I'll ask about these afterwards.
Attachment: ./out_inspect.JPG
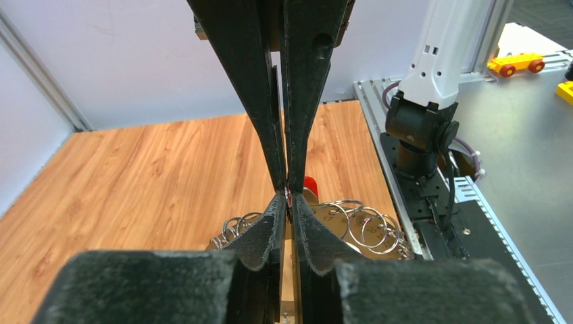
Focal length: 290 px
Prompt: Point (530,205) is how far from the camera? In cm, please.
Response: About 42.0cm

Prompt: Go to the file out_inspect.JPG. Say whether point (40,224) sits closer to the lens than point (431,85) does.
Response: No

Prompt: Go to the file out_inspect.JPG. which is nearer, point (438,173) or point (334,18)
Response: Point (334,18)

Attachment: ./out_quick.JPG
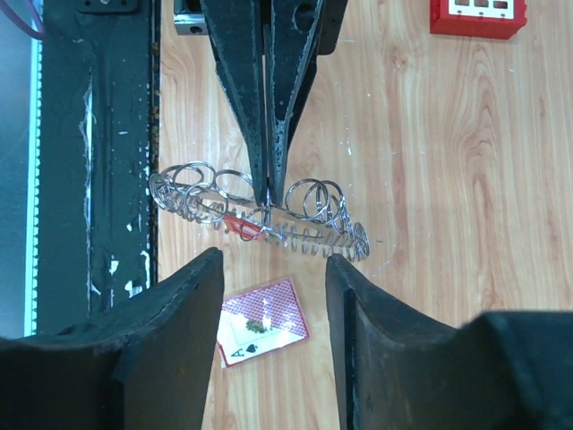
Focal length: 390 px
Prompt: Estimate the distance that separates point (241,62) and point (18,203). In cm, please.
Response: About 38.5cm

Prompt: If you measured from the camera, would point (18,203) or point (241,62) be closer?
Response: Point (241,62)

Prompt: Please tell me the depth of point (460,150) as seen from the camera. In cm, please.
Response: About 43.7cm

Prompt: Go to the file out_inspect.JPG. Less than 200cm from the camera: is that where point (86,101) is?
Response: Yes

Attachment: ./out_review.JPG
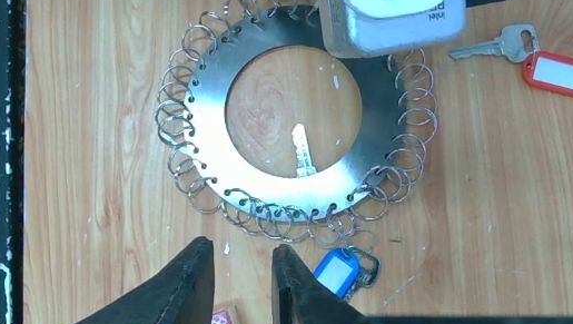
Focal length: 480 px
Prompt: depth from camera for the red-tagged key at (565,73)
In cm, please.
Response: About 29.8cm

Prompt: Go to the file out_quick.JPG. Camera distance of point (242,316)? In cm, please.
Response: About 39.0cm

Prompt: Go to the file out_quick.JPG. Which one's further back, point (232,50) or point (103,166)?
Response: Point (103,166)

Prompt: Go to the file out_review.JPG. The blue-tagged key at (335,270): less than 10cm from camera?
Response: No

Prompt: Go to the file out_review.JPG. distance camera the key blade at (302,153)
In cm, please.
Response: About 30.2cm

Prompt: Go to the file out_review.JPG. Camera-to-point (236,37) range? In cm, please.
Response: About 31.5cm

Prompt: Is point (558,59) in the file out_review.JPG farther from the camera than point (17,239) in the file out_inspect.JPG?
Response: No

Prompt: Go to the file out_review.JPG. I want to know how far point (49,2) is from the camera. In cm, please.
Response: About 33.1cm

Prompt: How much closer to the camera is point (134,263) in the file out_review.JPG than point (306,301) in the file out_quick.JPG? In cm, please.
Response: 11.7cm

